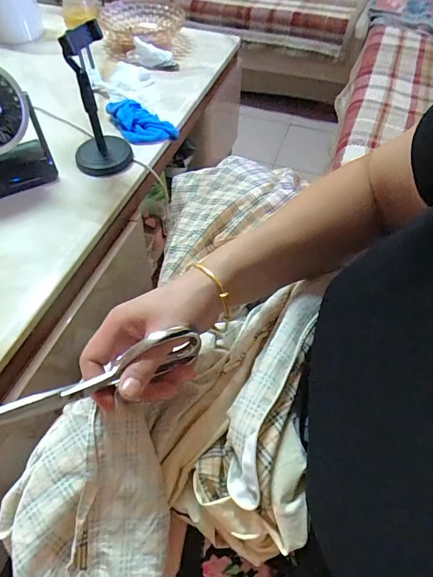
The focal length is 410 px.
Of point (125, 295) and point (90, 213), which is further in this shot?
point (125, 295)

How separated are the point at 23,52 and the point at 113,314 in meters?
1.00

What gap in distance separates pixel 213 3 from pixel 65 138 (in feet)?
3.71

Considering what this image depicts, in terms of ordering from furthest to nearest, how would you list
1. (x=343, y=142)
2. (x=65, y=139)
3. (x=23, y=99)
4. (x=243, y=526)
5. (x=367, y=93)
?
(x=367, y=93), (x=343, y=142), (x=65, y=139), (x=23, y=99), (x=243, y=526)

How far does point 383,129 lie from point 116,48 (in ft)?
2.37

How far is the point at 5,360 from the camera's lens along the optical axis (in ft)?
1.82

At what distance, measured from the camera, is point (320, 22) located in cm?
162.3

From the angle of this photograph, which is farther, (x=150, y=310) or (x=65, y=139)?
(x=65, y=139)

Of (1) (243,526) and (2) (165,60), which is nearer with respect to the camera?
(1) (243,526)

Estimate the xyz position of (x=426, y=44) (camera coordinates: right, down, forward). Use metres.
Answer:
(0.726, -0.845, 1.420)

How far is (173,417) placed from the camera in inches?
14.83

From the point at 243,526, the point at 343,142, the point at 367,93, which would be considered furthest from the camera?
the point at 367,93

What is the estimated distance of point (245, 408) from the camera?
0.35 m

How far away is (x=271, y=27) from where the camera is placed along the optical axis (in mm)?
1628

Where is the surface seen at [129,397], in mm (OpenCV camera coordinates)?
(-65, 82, 306)

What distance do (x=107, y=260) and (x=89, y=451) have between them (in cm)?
45.5

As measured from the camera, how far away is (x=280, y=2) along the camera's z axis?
1.65 meters

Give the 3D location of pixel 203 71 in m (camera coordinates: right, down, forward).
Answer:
(-0.035, -0.591, 1.115)

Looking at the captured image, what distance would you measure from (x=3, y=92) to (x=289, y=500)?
2.309 feet

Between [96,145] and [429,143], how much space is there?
2.035 ft

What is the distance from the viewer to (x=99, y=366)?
0.34 meters

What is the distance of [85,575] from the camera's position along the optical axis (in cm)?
32.0

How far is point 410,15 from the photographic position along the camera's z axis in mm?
1524
